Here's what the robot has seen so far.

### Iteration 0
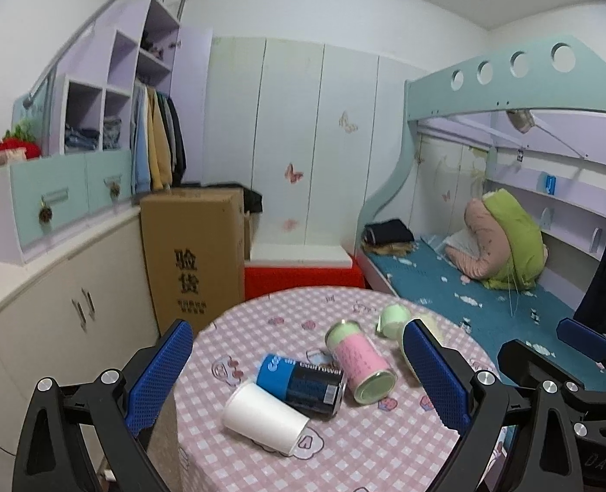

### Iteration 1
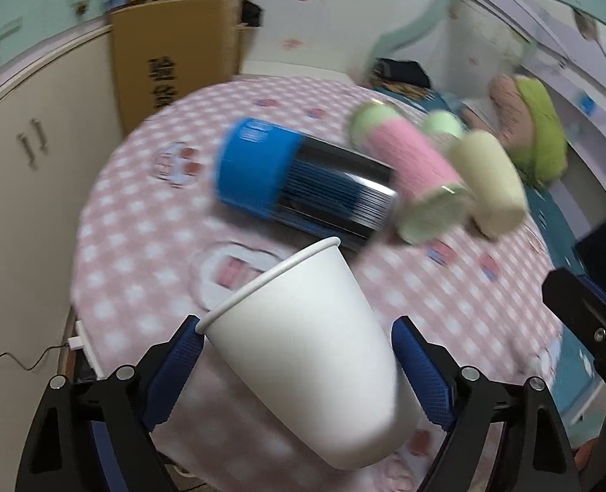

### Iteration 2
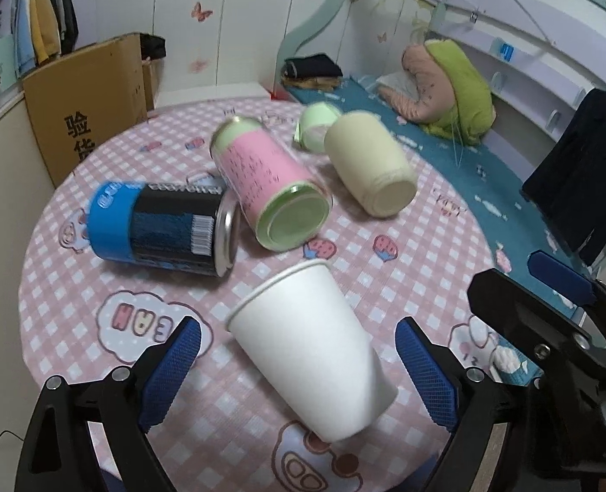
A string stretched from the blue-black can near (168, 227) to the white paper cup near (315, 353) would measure 0.12 meters.
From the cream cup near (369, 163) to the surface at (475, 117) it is 1.41 meters.
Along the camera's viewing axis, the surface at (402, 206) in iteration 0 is 1.88 meters out.
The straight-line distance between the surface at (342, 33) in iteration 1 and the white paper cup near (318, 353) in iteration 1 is 1.72 meters.
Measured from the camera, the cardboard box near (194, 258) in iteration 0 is 1.11 meters away.
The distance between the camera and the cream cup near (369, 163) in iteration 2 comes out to 0.24 meters.
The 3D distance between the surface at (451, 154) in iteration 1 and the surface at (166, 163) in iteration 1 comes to 0.30 meters.
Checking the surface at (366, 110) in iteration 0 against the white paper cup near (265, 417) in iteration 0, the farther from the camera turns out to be the surface at (366, 110) in iteration 0.
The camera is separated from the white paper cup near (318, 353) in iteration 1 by 0.09 meters.
